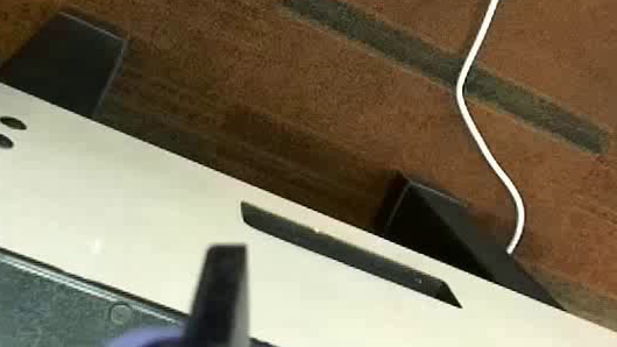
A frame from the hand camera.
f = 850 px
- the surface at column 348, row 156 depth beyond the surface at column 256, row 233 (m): 0.7
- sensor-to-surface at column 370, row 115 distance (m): 1.4
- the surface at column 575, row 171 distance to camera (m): 1.5
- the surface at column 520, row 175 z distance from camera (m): 1.5
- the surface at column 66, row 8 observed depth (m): 1.3
